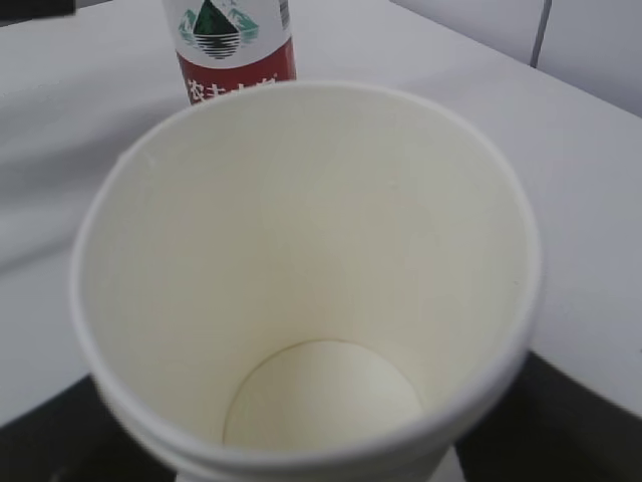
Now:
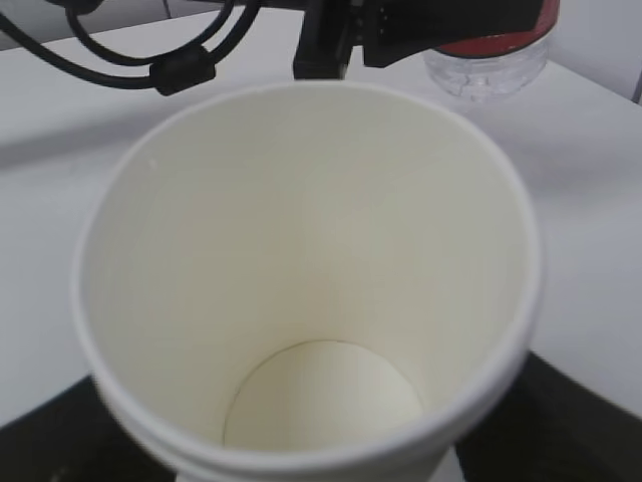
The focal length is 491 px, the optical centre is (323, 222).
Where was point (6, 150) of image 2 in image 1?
out of view
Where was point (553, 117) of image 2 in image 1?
[457, 87]
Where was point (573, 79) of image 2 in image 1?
[475, 49]
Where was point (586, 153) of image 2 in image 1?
[488, 118]
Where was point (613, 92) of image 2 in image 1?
[512, 59]
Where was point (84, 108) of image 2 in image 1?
out of view
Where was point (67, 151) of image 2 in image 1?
out of view
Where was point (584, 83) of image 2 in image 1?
[485, 52]
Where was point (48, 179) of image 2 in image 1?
out of view
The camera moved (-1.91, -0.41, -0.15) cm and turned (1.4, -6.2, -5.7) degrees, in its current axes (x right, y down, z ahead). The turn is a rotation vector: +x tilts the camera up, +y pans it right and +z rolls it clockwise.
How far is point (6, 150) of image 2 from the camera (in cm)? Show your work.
Match in image 1: out of view, so can't triangulate
Depth ≈ 42.8 cm
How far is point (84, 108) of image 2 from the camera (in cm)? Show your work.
Match in image 1: out of view, so can't triangulate
Depth ≈ 47.7 cm
